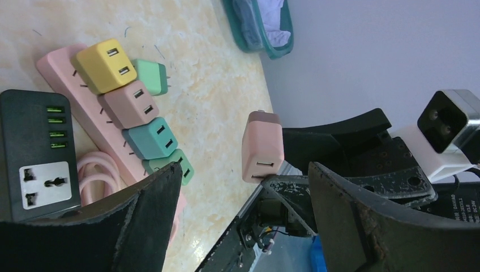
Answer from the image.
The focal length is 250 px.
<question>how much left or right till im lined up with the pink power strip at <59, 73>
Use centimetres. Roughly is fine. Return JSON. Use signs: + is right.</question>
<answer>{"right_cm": -17}</answer>
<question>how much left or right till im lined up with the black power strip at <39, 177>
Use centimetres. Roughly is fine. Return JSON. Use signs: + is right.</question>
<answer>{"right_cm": -17}</answer>
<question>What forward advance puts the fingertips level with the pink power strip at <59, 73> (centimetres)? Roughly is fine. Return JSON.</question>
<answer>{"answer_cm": 10}</answer>
